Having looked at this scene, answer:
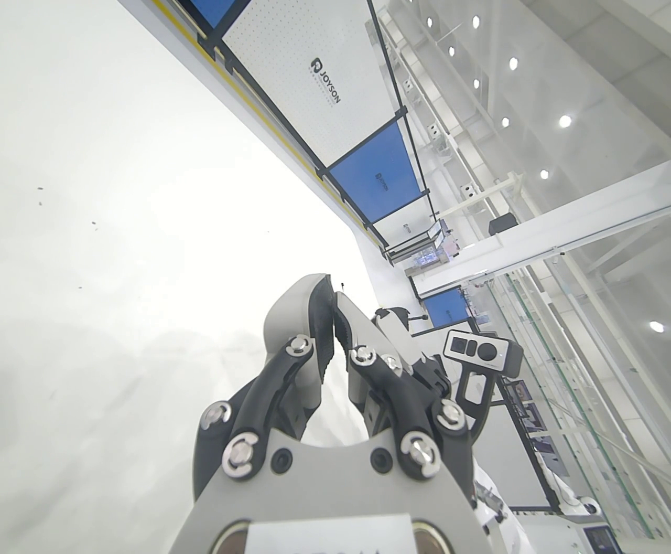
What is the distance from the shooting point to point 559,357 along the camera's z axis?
4049mm

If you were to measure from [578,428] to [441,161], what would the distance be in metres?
5.131

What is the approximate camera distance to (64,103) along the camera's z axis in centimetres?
17.3

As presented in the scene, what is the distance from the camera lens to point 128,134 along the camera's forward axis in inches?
8.37

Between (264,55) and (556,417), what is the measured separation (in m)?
6.176

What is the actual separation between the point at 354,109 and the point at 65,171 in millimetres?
2480

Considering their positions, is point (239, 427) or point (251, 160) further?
point (251, 160)

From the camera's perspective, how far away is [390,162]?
2.573 metres

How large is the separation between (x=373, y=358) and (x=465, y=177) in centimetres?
528.8

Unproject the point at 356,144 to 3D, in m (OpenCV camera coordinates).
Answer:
(0.247, -1.484, 2.351)

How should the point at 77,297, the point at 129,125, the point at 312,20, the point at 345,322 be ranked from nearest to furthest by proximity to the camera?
the point at 345,322 → the point at 77,297 → the point at 129,125 → the point at 312,20

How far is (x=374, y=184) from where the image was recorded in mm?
2801

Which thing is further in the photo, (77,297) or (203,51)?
(203,51)

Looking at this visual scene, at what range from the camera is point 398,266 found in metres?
4.243

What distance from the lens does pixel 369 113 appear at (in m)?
2.118

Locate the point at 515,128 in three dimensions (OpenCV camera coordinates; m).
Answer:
(3.038, -2.737, 3.850)

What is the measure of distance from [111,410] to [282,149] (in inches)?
93.11

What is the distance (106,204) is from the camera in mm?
176

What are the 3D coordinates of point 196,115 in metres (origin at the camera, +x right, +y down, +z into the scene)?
(-0.176, -0.233, 0.306)

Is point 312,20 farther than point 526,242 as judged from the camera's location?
No

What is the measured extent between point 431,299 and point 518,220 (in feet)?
6.316

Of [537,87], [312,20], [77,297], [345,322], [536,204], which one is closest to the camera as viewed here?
[345,322]

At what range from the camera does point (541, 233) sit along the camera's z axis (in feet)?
10.780
